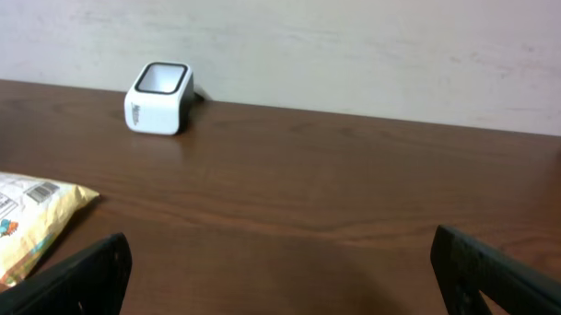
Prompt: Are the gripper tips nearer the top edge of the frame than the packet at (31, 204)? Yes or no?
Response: No.

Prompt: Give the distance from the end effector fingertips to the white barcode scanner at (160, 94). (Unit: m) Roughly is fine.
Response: 0.42 metres.

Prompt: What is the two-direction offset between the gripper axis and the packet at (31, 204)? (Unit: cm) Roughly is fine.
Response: Move the gripper 22 centimetres left and 8 centimetres down.

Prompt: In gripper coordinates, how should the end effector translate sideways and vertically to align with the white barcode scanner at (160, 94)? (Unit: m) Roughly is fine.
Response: It's 0.18 metres left and 0.04 metres down.

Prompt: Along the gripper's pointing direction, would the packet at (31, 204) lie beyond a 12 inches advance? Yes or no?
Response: no

